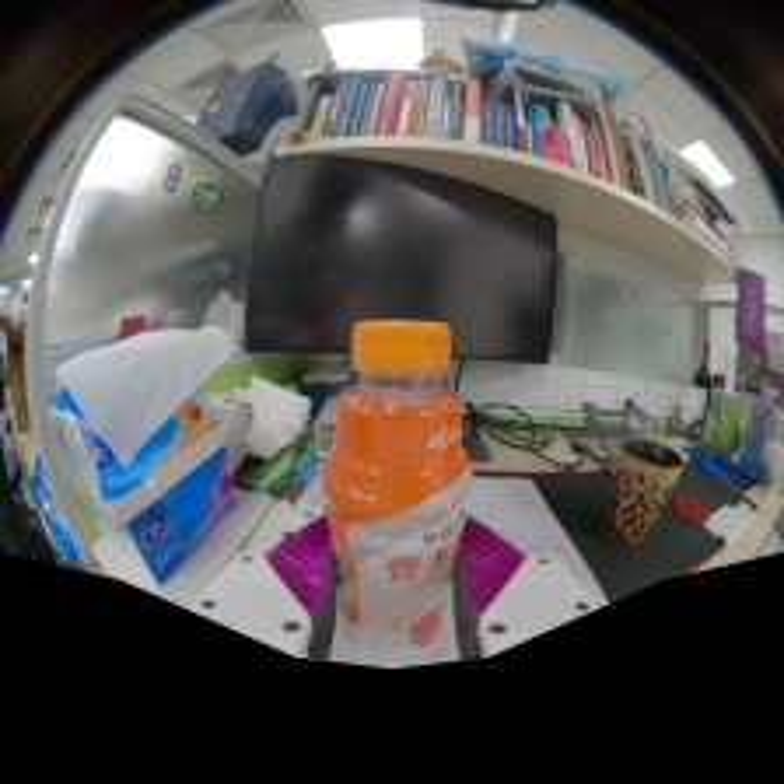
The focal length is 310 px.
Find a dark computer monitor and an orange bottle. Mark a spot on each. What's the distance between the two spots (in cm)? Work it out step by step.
Dark computer monitor: at (341, 243), depth ≈ 43.2 cm
Orange bottle: at (397, 470), depth ≈ 8.9 cm
Difference across the image ≈ 26.5 cm
Depth difference = 43.2 − 8.9 = 34.3 cm
Total distance = √(difference across the image² + depth difference²) = √(26.5² + 34.3²) = 43.3 cm
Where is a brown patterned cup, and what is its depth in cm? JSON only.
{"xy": [645, 474], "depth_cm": 22.1}
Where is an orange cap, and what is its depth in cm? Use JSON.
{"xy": [376, 344], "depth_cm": 8.9}
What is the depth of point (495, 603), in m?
0.07
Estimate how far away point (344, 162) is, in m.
0.39
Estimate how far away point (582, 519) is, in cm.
29.2
